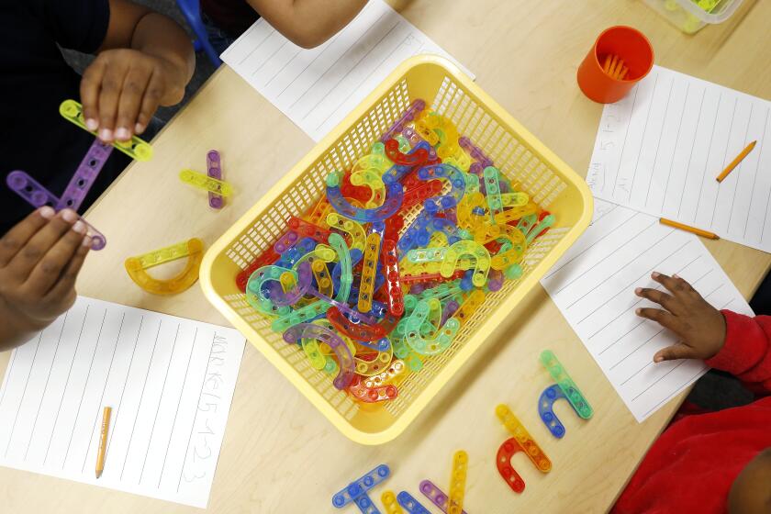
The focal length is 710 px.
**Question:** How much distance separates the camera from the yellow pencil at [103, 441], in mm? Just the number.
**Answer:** 771

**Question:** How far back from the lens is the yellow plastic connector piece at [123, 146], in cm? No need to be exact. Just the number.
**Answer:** 73

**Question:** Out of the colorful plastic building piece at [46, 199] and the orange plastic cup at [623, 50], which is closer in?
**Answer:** colorful plastic building piece

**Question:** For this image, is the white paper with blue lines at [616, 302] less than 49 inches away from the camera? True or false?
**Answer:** true

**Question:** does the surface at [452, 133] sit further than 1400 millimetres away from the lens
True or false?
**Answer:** false

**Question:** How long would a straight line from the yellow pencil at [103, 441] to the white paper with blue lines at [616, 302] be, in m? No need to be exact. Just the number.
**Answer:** 0.60

